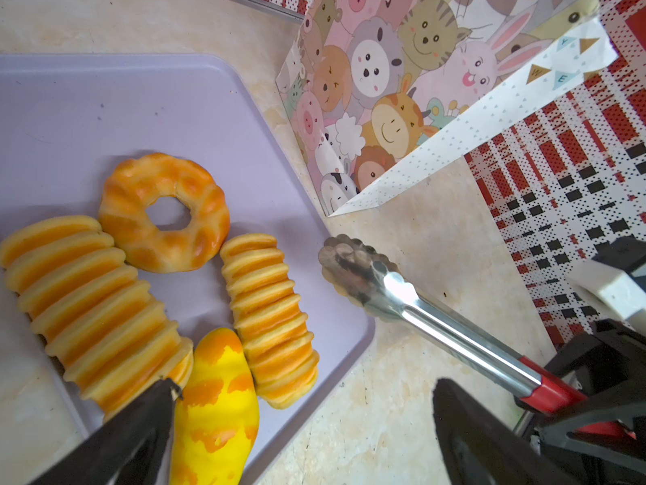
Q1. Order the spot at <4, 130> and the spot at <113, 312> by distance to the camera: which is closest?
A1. spot at <113, 312>

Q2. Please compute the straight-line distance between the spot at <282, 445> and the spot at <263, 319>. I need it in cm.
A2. 10.2

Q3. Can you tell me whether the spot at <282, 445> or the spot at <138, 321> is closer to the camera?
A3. spot at <138, 321>

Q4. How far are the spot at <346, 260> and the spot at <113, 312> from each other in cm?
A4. 16.3

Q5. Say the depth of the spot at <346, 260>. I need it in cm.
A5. 21.5

